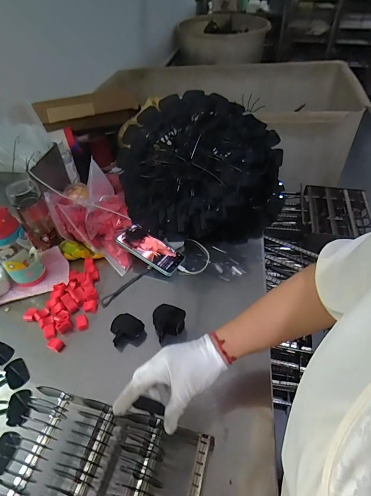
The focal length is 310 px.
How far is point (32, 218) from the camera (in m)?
0.685
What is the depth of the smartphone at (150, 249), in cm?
73.3
